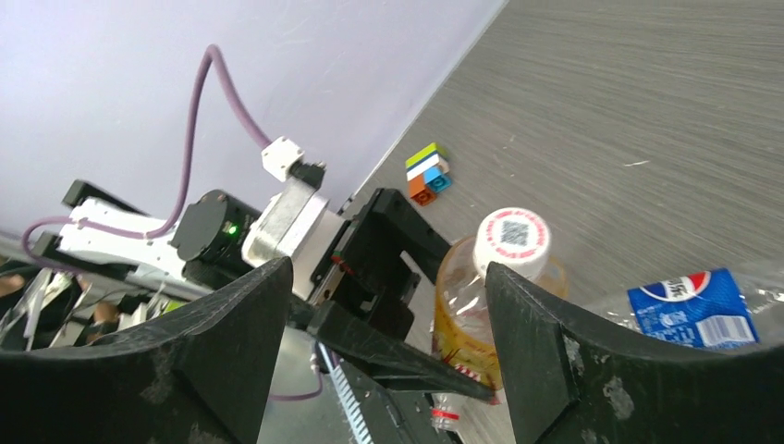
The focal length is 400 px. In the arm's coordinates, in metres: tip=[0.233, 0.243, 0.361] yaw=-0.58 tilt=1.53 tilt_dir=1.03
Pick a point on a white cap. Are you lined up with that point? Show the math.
White cap: pixel (513, 235)
Spot straight below the gripper: (476, 320)
Error right in the picture ~ 0.036 m
Error up in the picture ~ 0.019 m
Picture right, in the arm's axes = (cos(yaw), sin(yaw)) = (cos(-0.58), sin(-0.58)) = (0.836, -0.548)
Picture up, in the arm's axes = (-sin(yaw), cos(yaw)) = (0.548, 0.836)
Move = error right * picture right + error up * picture up = 0.036 * (0.836, -0.548) + 0.019 * (0.548, 0.836) = (0.041, -0.004) m
New position = tip + move = (0.233, 0.243) + (0.041, -0.004) = (0.274, 0.239) m
Distance to move = sqrt(0.041**2 + (-0.004)**2) = 0.041 m
Lined up (within 0.02 m)? 0.041 >= 0.02, so no
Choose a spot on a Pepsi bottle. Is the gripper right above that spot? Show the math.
Pepsi bottle: pixel (714, 310)
Spot straight below the gripper: (476, 320)
Error right in the picture ~ 0.089 m
Error up in the picture ~ 0.056 m
Picture right, in the arm's axes = (cos(yaw), sin(yaw)) = (cos(-0.58), sin(-0.58)) = (0.836, -0.548)
Picture up, in the arm's axes = (-sin(yaw), cos(yaw)) = (0.548, 0.836)
Move = error right * picture right + error up * picture up = 0.089 * (0.836, -0.548) + 0.056 * (0.548, 0.836) = (0.105, -0.002) m
New position = tip + move = (0.233, 0.243) + (0.105, -0.002) = (0.338, 0.241) m
Distance to move = sqrt(0.105**2 + (-0.002)**2) = 0.105 m
Lined up (within 0.02 m)? 0.105 >= 0.02, so no
